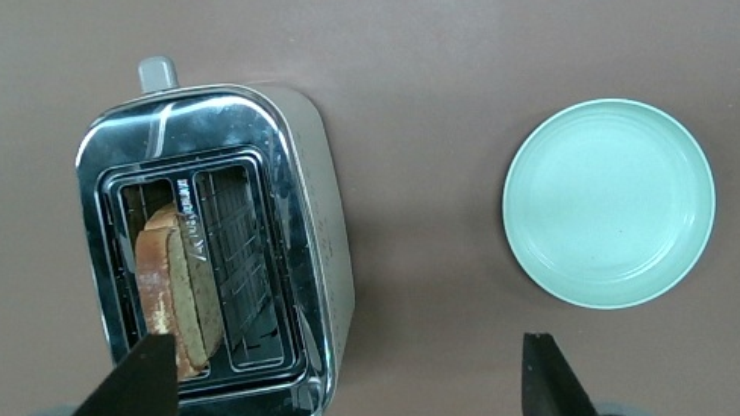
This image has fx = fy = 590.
For the tool to point directly at the toaster at x=229, y=154, does it move up or down in the camera picture?
a) down
b) up
b

how far left-right is the toaster at x=229, y=154 relative to the hand
a) left: 9.5 cm
b) right: 9.5 cm
a

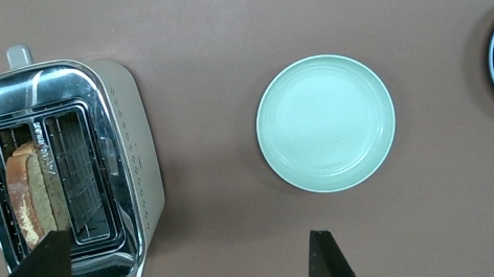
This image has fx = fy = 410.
For the tool to point directly at the toaster at x=80, y=110, does it move up or down in the camera picture?
a) down
b) up
b

how far left-right is the toaster at x=80, y=110 relative to the hand
a) right: 13.1 cm
b) left: 13.1 cm
b

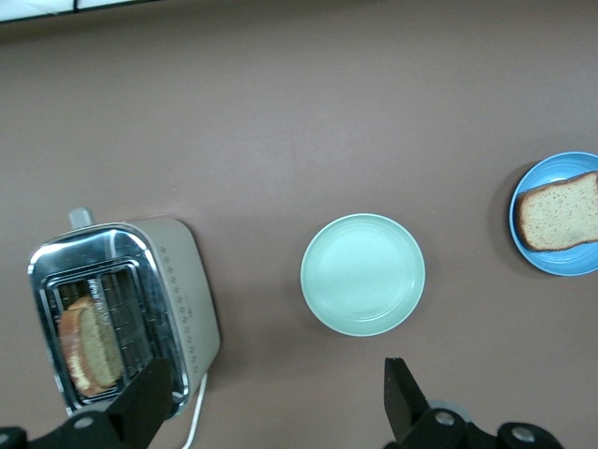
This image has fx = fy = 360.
how far left-right is the mint-green plate at x=362, y=267 relative to the hand
a) right: 10.8 cm
b) left: 10.8 cm
a

